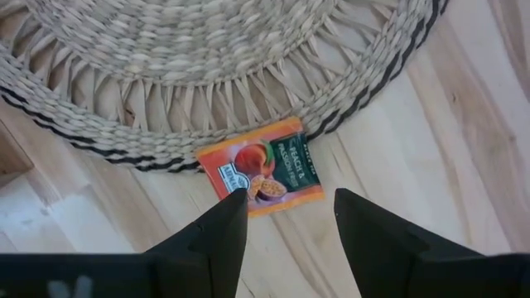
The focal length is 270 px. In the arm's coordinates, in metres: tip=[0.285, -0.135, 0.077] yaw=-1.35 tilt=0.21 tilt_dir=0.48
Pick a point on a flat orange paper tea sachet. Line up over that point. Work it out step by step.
Flat orange paper tea sachet: at (263, 169)
Spot straight below the gripper: (287, 160)
Error right in the picture ≈ -0.017 m
Error up in the picture ≈ -0.006 m
Picture right, in the arm's axes = (cos(yaw), sin(yaw)) = (cos(-1.35), sin(-1.35)) = (0.219, -0.976)
Picture up, in the arm's axes = (-sin(yaw), cos(yaw)) = (0.976, 0.219)
Move = error right · picture right + error up · picture up = -0.017 · (0.219, -0.976) + (-0.006) · (0.976, 0.219) = (-0.010, 0.015) m
New position = tip + move = (0.285, -0.135) + (-0.010, 0.015) = (0.275, -0.120) m
Length of the move = √((-0.010)² + 0.015²) = 0.018 m
Already lined up (within 0.02 m)? 0.018 < 0.02, so yes
